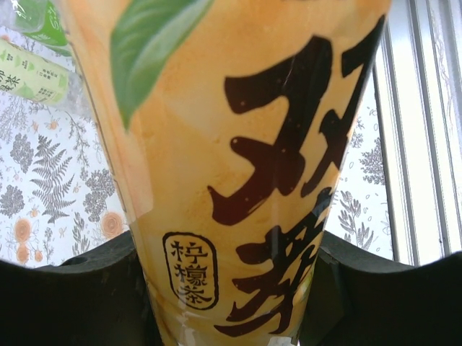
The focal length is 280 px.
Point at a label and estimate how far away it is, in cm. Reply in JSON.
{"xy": [31, 77], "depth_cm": 33.9}
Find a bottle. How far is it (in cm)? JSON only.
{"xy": [34, 18], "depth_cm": 36.9}
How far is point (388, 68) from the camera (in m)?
0.324
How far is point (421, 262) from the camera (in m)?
0.302
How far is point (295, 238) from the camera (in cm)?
6.9
